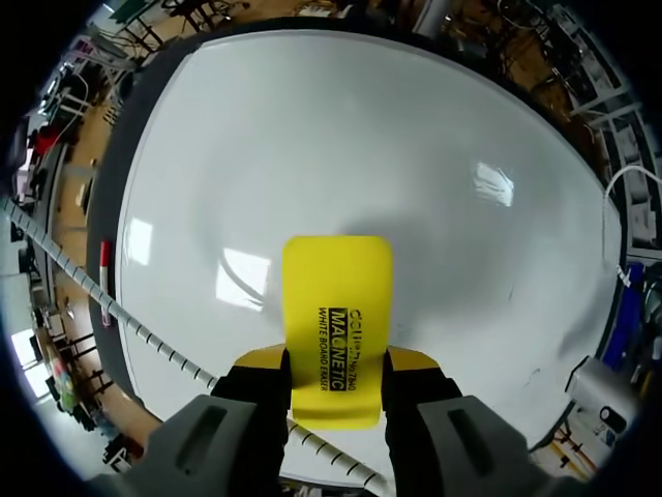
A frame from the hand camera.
From the look of it, the board near (341, 167) is 160 mm from the camera.
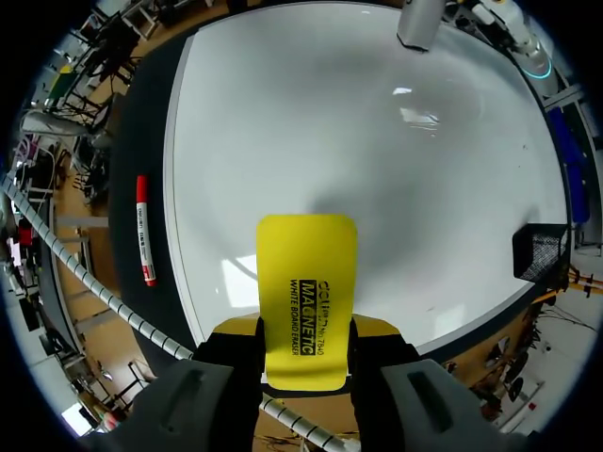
From the look of it, point (238, 298) is 186 mm from the camera.
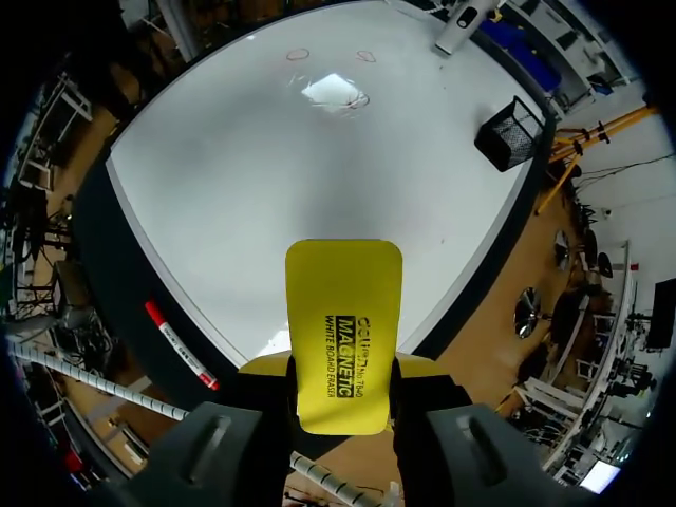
From the look of it, point (210, 217) is 223 mm from the camera.
